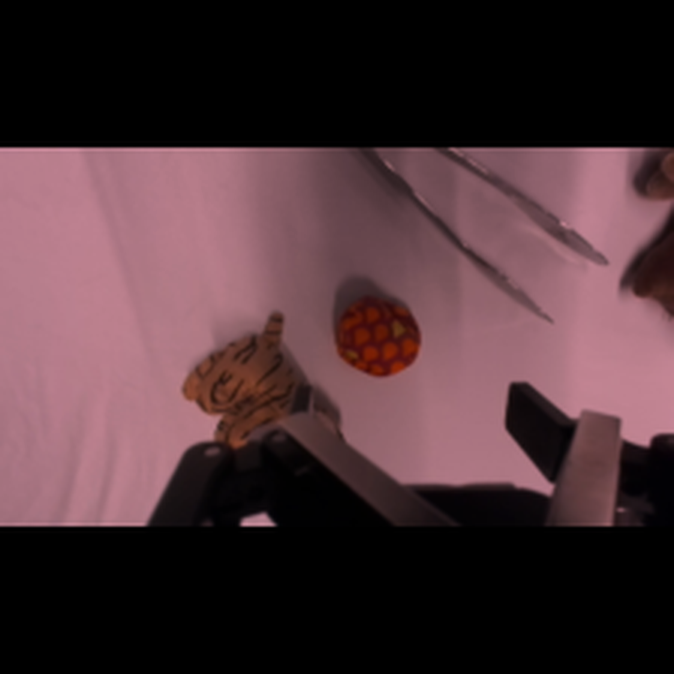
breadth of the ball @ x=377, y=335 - 6.5 cm
